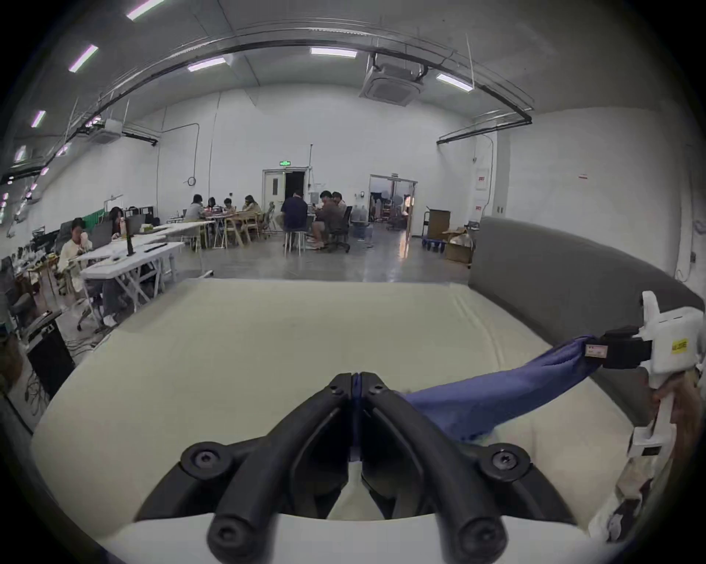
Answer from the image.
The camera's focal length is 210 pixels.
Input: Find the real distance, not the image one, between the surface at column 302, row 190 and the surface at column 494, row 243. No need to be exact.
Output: Looks like 21 ft.
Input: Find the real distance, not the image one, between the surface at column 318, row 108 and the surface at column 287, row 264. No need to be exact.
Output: Looks like 19 ft.
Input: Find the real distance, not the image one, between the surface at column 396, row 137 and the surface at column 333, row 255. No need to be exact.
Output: Looks like 17 ft.
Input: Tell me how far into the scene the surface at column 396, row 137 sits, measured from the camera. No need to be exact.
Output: That's 20 ft.
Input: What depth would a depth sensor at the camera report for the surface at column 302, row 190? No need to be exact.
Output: Close to 20 ft.
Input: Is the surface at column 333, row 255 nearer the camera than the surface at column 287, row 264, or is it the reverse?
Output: The surface at column 287, row 264, it seems.
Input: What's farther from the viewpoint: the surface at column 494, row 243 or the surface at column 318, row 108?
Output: The surface at column 318, row 108 is the farther one.
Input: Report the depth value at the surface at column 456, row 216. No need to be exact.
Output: That's 24 ft.
